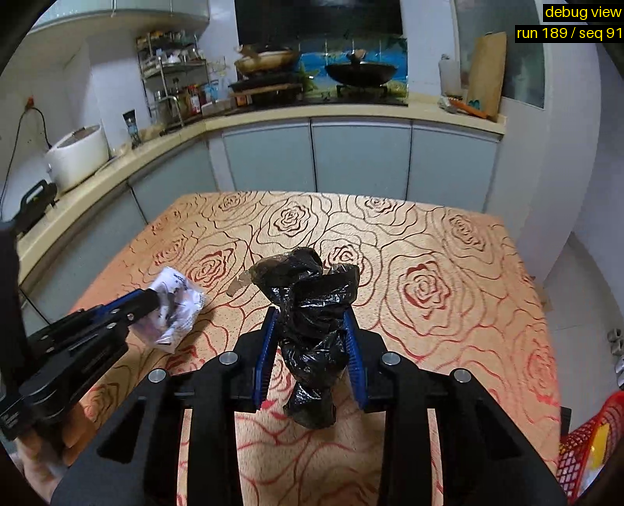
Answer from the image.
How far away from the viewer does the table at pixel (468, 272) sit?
23.8cm.
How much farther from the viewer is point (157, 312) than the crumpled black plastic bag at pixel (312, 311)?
5.6cm.
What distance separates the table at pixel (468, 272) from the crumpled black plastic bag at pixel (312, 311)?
22.2cm.
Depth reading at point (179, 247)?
32.9cm.
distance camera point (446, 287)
22.8cm.
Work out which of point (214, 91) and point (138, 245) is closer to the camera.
Point (138, 245).
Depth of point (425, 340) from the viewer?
18.8cm.
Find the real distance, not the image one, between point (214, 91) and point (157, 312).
135.4cm.
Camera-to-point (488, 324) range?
18.4cm.
